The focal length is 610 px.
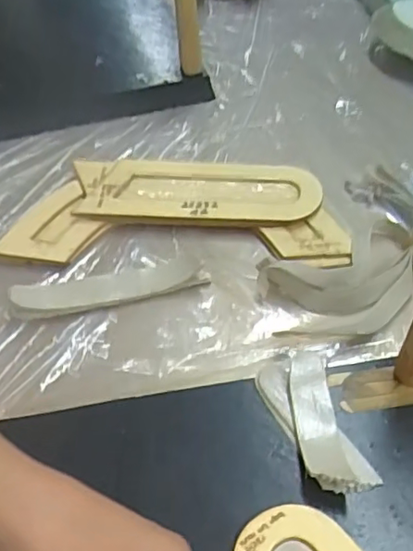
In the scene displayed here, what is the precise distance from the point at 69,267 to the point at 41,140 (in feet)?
0.559

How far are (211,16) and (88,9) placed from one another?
0.139 metres

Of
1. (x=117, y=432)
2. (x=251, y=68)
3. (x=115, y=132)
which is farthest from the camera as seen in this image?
(x=251, y=68)

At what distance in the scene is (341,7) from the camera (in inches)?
30.53

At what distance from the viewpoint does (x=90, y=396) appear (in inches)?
16.44

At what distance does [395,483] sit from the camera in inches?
13.51

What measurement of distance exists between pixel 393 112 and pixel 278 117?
117 mm

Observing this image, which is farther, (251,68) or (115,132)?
(251,68)

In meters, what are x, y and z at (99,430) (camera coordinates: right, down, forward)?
(-0.068, 0.098, 0.382)

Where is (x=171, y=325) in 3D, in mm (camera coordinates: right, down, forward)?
(-26, 38, 458)

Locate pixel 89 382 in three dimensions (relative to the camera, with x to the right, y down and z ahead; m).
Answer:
(-0.081, 0.075, 0.426)

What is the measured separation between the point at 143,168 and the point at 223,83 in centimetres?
18.6

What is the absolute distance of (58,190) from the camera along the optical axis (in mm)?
555

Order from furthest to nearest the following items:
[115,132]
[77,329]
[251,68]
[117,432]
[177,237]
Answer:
[251,68] → [115,132] → [177,237] → [77,329] → [117,432]

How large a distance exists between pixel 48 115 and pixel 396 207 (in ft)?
1.101

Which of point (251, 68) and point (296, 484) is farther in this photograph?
point (251, 68)

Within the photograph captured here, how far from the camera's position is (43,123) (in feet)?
2.025

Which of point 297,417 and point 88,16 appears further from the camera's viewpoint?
point 88,16

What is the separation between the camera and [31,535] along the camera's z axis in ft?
0.762

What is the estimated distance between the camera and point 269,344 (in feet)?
1.426

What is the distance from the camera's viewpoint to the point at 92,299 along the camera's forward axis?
1.565 ft

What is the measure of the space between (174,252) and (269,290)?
0.088m

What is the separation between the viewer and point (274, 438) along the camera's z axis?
368 millimetres
